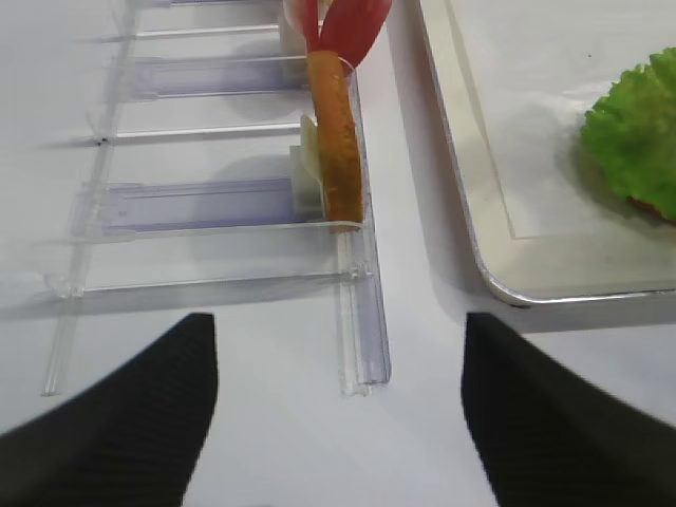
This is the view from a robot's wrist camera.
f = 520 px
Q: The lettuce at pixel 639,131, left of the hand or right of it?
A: Going by the photo, right.
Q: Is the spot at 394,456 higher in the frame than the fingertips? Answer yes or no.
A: No.
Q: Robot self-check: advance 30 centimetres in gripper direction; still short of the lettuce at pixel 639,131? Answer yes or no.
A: No
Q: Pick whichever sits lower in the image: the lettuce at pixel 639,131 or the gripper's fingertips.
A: The gripper's fingertips are lower in the image.
